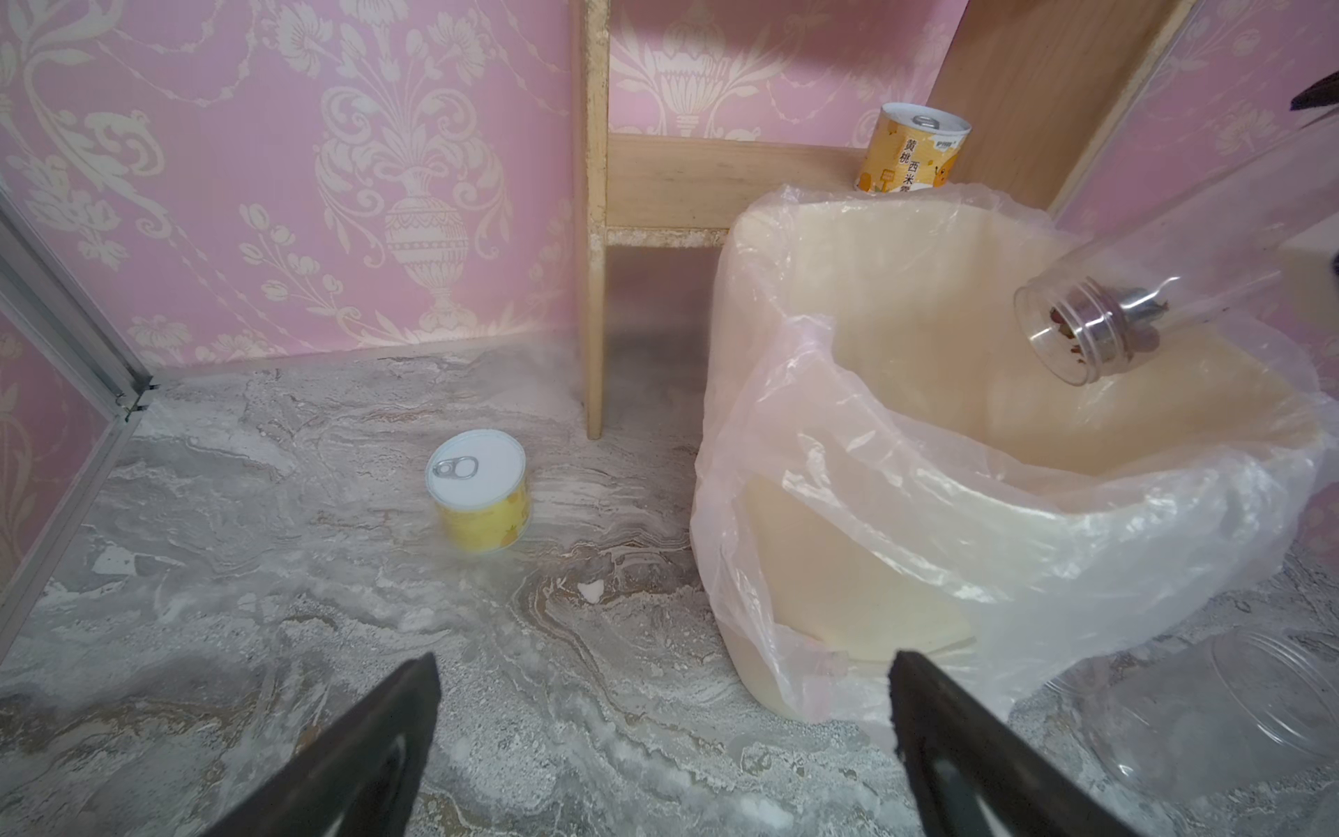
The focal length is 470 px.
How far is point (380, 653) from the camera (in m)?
0.332
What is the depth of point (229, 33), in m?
0.364
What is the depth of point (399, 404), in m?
0.490
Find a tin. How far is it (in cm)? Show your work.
Pixel: (477, 492)
Opposite edges: (430, 495), (526, 486)
Apparent size = sqrt((526 - 430)^2 + (495 - 486)^2) = 96 px
True size: about 7.0 cm
Depth = focal length * true size / apparent size = 470 * 7.0 / 96 = 34.3 cm
